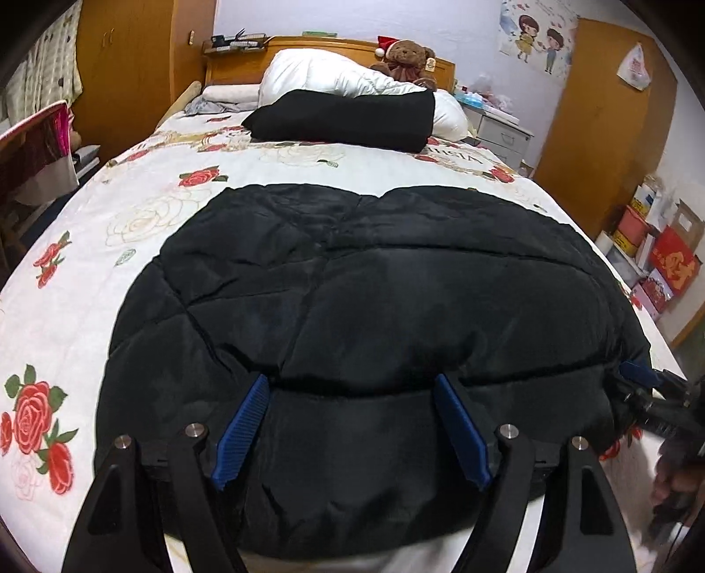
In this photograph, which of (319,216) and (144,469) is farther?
(319,216)

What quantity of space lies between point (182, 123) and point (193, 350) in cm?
119.6

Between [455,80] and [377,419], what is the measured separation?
1901 mm

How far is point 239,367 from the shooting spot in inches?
4.53

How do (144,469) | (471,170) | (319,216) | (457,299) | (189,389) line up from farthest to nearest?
(471,170), (319,216), (457,299), (189,389), (144,469)

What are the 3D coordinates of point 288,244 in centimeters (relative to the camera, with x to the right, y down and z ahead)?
(-3.6, -3.5, 16.1)

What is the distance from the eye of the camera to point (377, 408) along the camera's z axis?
0.349ft

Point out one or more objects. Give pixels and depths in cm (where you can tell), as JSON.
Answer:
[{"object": "bed", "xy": [132, 212], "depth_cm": 34.2}, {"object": "white duvet", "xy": [326, 77], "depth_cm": 73.5}, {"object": "rose-print bedspread", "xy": [88, 265]}, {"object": "wooden headboard", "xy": [246, 62]}, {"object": "wooden wardrobe", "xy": [594, 97]}, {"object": "brown teddy bear", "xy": [407, 55]}]

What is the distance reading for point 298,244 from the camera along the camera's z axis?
0.161m

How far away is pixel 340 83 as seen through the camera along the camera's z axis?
0.742 meters

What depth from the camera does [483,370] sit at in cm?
11.4

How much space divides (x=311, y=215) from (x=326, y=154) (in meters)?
0.477

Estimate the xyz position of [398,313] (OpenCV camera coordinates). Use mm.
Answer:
(23, 5, 125)

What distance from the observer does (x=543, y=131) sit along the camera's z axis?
1418 mm

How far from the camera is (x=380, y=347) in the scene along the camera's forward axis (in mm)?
117

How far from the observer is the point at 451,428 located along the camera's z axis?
0.285 feet

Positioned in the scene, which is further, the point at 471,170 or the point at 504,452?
the point at 471,170

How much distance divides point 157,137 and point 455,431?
117.4 cm
